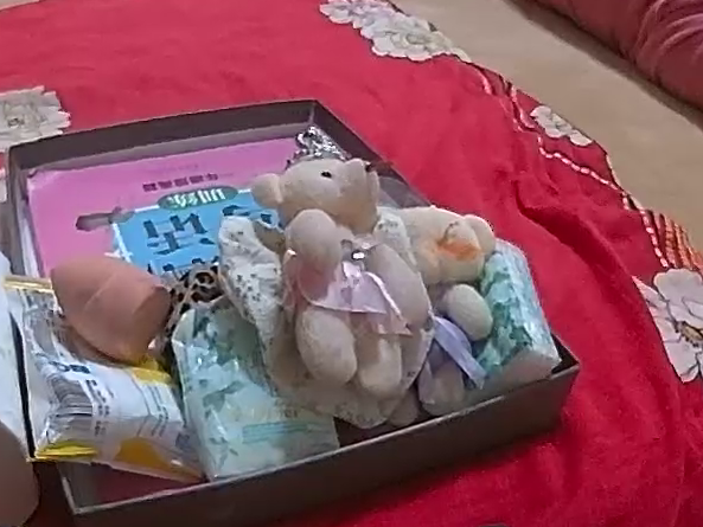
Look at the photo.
To line the plush bear up horizontally with the peach sponge in the image, which way should it slide, left or right? Left
Were this image turned on its side counterclockwise, would the plush bear be shown below or above the peach sponge? Above
